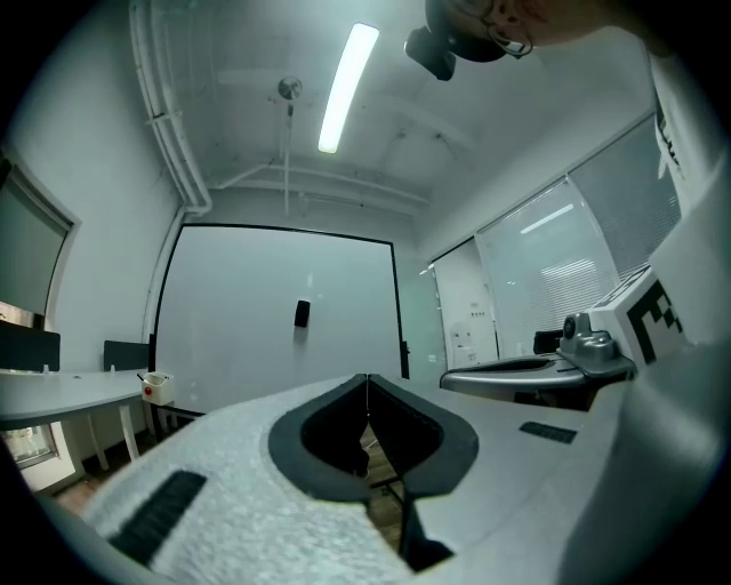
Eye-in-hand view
What is the true 3D distance from pixel (243, 200) to pixel (278, 203)?
About 0.51 metres.
What's the camera depth reading for pixel (286, 231)?
About 0.75 metres.
Between pixel (427, 202) and pixel (424, 147), what's the distance?
About 0.92 metres.
How far does the camera sit from pixel (427, 202)?
About 2.56 metres.
Now determine: pixel (501, 248) or pixel (343, 283), which is farther from the camera?
Pixel (501, 248).
Work out how far pixel (278, 203) is from the camera's viewpoint.
About 2.18 metres.
Camera distance of pixel (243, 200)?
About 1.99 metres.
